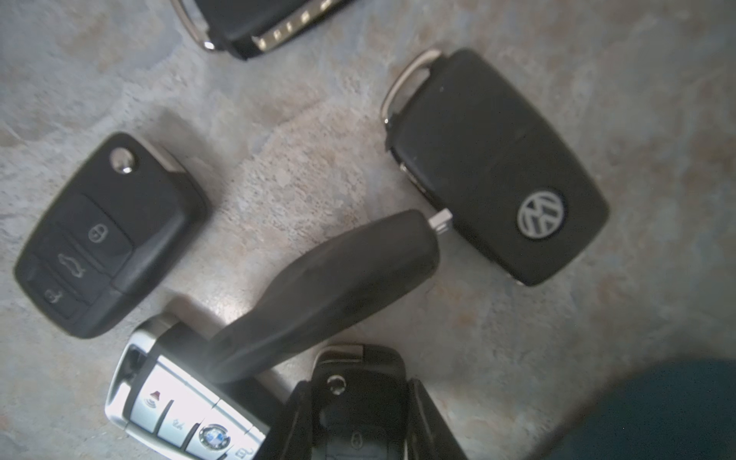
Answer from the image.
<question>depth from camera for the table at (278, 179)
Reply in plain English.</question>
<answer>3.6 inches from the camera.</answer>
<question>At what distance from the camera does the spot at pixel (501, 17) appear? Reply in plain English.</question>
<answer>The spot at pixel (501, 17) sits about 3.1 inches away.</answer>
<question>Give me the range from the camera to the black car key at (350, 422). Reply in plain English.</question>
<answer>It's roughly 3.4 inches from the lens.</answer>
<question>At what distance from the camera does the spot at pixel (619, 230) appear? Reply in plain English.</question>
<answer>The camera is 3.6 inches from the spot at pixel (619, 230).</answer>
